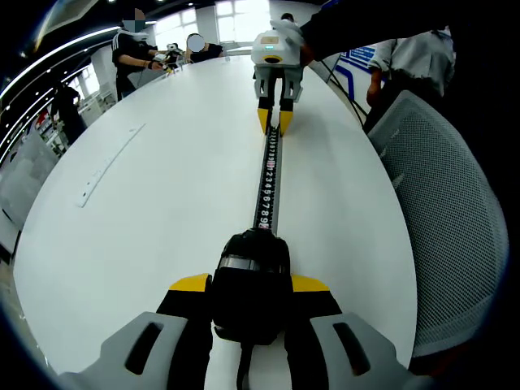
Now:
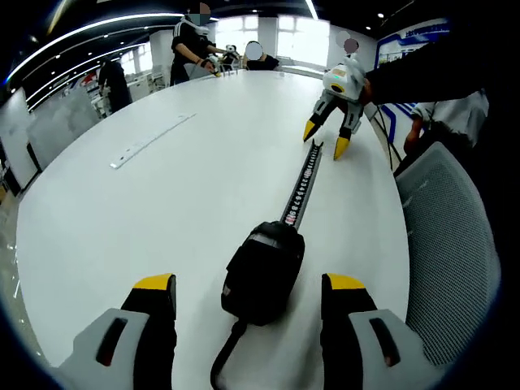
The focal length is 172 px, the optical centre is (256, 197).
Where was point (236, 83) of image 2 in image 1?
[182, 80]
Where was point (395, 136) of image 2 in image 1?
[355, 93]
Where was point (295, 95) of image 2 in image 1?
[245, 77]
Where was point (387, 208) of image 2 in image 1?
[365, 172]
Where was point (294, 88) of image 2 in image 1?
[243, 70]
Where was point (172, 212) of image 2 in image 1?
[145, 237]
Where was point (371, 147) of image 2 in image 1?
[335, 111]
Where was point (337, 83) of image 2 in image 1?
moved
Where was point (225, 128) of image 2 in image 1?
[178, 130]
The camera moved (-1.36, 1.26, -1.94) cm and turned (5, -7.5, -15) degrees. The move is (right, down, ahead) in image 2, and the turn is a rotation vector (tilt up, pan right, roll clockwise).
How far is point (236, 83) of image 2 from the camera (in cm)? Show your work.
In image 1: (182, 80)
Lens distortion: too large to triangulate
Depth ≈ 84.6 cm
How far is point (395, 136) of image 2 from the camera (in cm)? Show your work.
In image 1: (355, 93)
Lens distortion: too large to triangulate
Depth ≈ 192.1 cm
